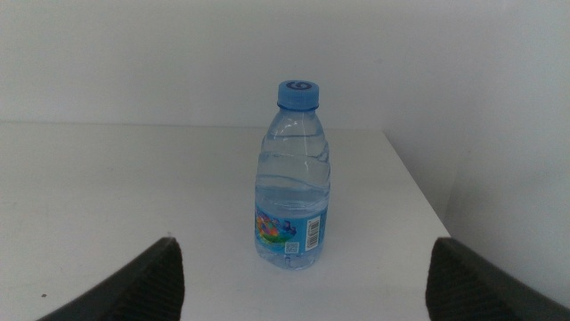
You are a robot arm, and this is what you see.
<question>What's the camera depth reading for point (523,259)? Answer in millimeters. Roughly is fine.</question>
<answer>501</answer>
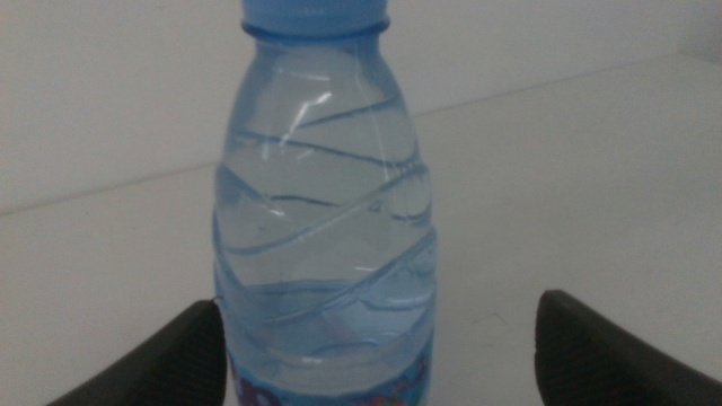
<question>What's the camera depth reading for point (293,126)? Answer in millimeters. Roughly is fine.</question>
<answer>384</answer>
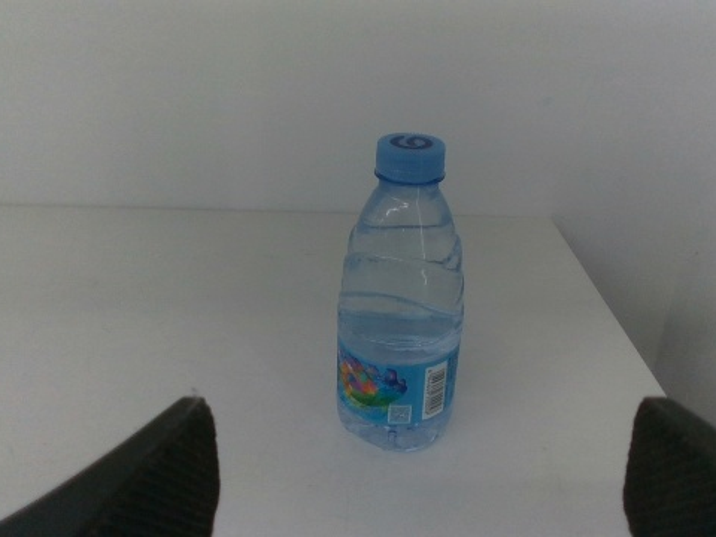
<question>What's the camera depth reading for point (621,354)? Answer in millimeters. Roughly is fine.</question>
<answer>457</answer>
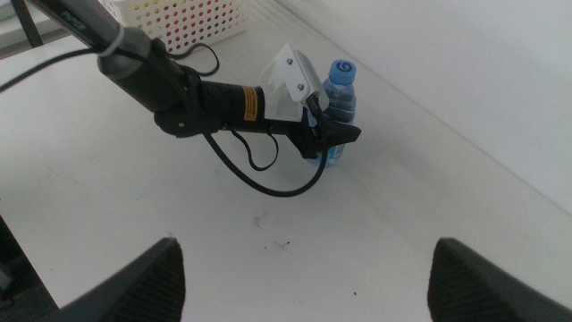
<question>What's the camera depth reading for point (281,29)? Answer in millimeters. Roughly is fine.</question>
<answer>795</answer>
